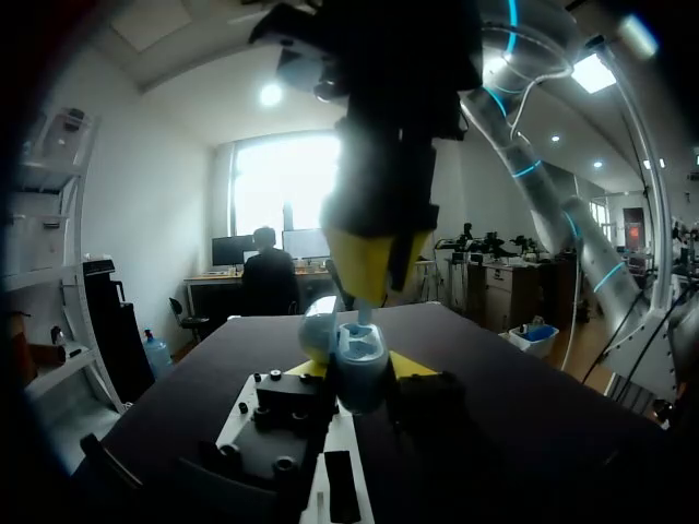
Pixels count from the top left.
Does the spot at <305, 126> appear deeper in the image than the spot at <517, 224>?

nope

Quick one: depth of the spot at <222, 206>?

2.62 metres

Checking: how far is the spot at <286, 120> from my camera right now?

2.30 metres

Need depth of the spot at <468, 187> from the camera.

2.91 metres

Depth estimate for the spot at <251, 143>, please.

2.57 metres

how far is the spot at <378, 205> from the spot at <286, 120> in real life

2.98 metres

